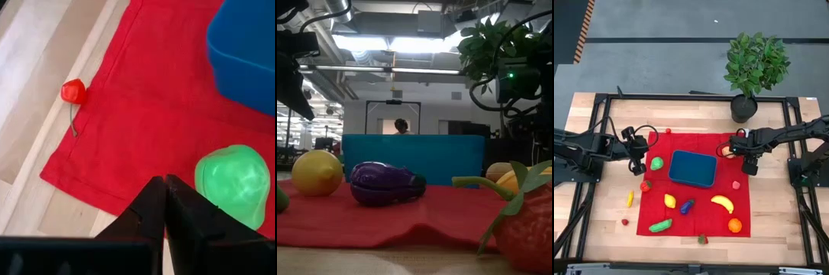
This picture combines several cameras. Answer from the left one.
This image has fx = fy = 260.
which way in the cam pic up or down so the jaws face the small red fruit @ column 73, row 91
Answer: up
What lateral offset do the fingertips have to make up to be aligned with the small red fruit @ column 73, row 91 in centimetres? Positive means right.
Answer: -6.8
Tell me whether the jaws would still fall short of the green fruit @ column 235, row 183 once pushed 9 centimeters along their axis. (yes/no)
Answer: no
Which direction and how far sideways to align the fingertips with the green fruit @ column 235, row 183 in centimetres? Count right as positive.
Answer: 5.4
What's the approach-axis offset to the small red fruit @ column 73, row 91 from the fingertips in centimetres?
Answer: 14.5
